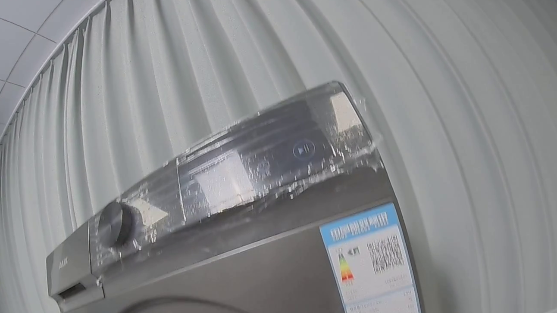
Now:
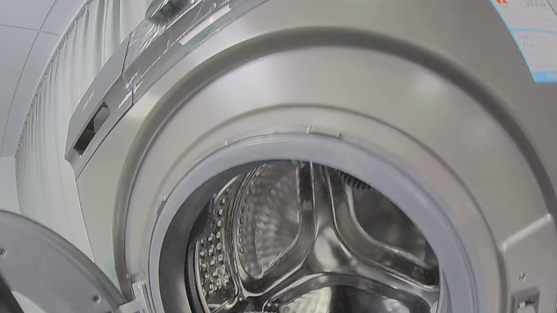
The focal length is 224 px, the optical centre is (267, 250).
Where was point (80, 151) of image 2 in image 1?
[63, 297]
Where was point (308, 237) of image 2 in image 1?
out of view
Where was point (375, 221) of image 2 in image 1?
out of view
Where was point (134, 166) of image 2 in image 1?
out of view
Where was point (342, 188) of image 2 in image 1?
hidden
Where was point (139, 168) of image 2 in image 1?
out of view
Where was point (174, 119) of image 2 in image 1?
out of view
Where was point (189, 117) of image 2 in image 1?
out of view
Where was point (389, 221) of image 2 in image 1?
out of view
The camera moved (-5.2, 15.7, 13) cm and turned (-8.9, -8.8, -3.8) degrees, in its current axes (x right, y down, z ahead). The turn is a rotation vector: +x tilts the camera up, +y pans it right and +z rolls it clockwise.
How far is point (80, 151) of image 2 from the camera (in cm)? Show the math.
Match in image 1: (63, 297)
Lens distortion: too large to triangulate
Estimated depth ~ 25.9 cm
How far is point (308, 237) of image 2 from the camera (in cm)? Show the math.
Match in image 1: out of view, so can't triangulate
Estimated depth ~ 44.6 cm
